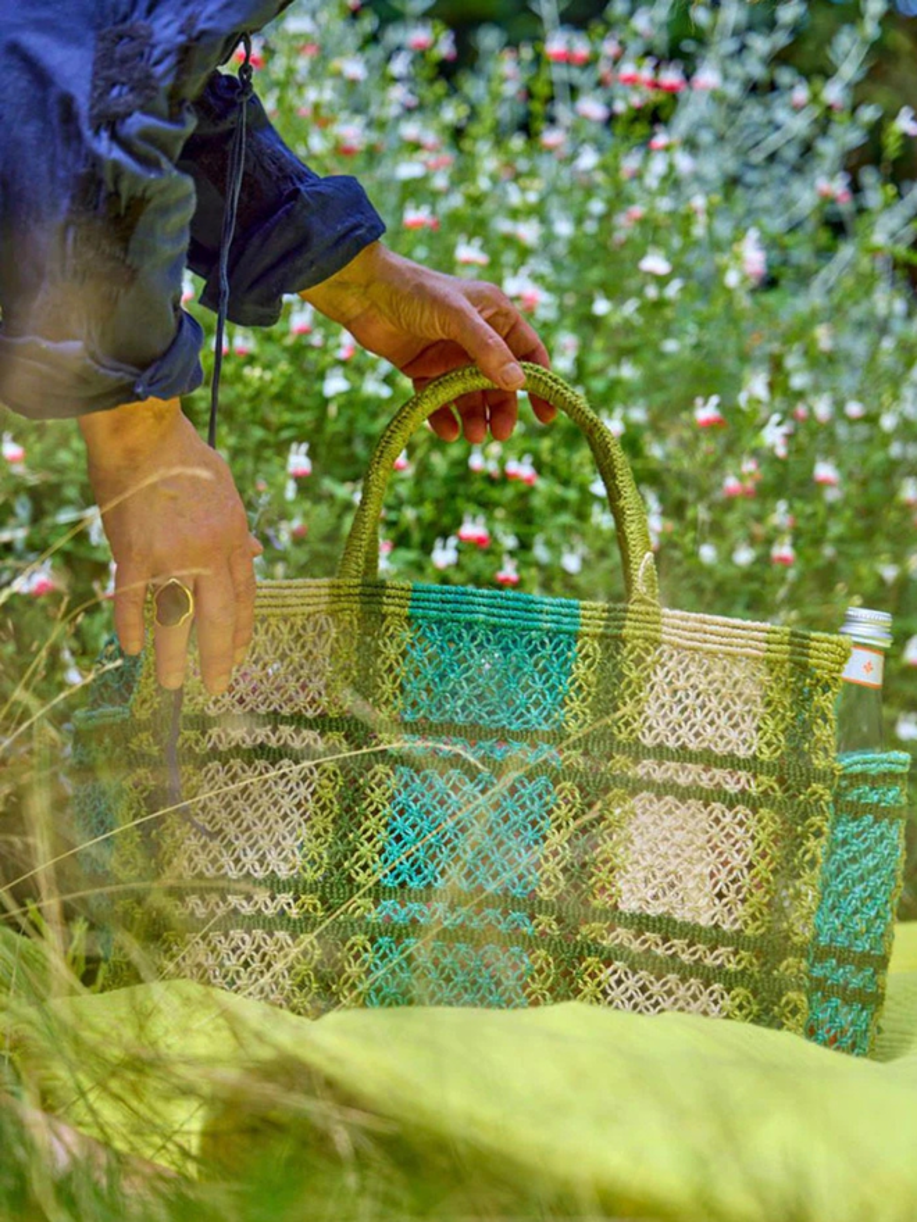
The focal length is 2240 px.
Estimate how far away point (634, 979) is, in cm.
125.7
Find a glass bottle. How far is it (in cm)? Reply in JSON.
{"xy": [863, 682], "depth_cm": 132.3}
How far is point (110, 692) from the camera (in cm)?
132.3
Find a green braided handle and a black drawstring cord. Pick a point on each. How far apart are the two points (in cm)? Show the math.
Green braided handle: pixel (560, 399), depth ~ 132.8 cm
Black drawstring cord: pixel (216, 378), depth ~ 125.1 cm
Gap across the image ~ 19.6 cm
Depth gap = 132.8 - 125.1 = 7.7 cm
Straight-line distance = sqrt(gap across the image**2 + depth gap**2) = sqrt(19.6**2 + 7.7**2) = 21.1 cm
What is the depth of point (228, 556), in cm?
120.2
